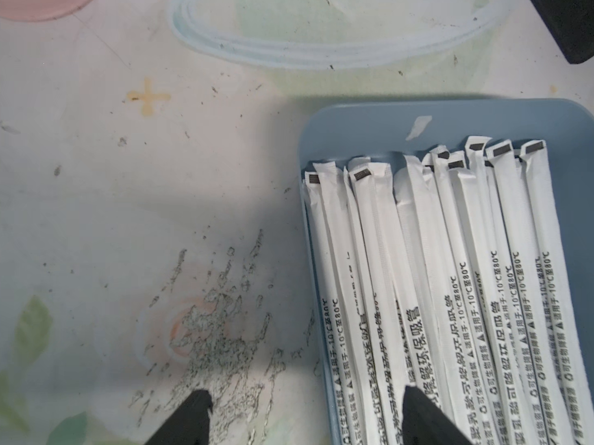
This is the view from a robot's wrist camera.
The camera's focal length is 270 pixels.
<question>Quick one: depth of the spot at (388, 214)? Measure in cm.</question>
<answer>16.3cm</answer>
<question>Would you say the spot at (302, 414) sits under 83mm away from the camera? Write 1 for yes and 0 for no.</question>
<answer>0</answer>
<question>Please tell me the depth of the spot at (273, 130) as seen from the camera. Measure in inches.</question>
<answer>6.9in</answer>
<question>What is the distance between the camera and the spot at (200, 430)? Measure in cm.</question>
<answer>8.2cm</answer>
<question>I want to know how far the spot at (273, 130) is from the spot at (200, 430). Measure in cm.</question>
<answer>14.8cm</answer>
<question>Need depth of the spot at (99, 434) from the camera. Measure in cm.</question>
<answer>13.5cm</answer>
